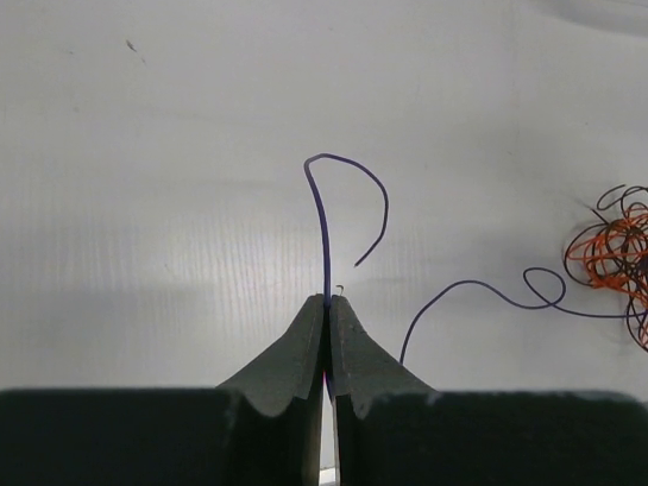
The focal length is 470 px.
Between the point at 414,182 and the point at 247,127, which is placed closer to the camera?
the point at 247,127

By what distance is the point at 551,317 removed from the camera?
0.391 metres

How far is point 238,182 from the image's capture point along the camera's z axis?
0.304 m

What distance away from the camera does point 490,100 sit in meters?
0.386

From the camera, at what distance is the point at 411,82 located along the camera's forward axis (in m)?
0.359

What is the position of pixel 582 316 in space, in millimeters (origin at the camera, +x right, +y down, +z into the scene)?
(226, 65, 404)

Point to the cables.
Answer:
(633, 257)

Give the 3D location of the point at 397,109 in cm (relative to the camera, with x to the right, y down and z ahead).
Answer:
(5.4, -10.0, 35.2)

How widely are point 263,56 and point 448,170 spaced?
0.162 m

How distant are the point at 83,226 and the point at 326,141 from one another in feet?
0.538

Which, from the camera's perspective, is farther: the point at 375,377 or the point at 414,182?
the point at 414,182

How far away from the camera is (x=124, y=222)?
0.277 meters

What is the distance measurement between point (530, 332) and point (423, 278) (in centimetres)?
11.4

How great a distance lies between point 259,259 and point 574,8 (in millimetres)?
382

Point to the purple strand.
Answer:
(324,221)

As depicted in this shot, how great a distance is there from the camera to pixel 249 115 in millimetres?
310

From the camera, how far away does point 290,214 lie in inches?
12.39

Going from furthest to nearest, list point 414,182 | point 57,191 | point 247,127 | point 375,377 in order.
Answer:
point 414,182 > point 247,127 > point 57,191 > point 375,377

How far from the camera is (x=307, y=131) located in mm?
324
